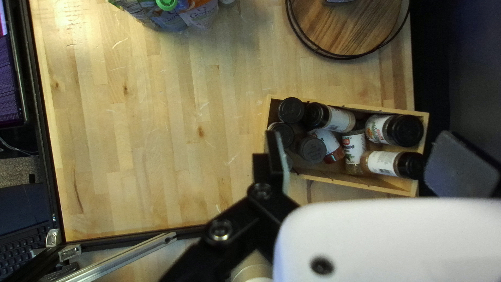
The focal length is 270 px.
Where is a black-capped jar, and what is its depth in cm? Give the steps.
Pixel: (392, 129)
Edge pixels: (365, 130), (423, 131)
Span in the image = sqrt((423 - 365)^2 + (131 - 130)^2) = 58 px
Actual span: about 10.0 cm
Depth = focal length * actual span / span in the image = 270 * 10.0 / 58 = 46.6 cm
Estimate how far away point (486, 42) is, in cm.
58.8
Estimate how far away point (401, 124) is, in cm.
45.1
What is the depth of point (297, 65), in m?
0.573
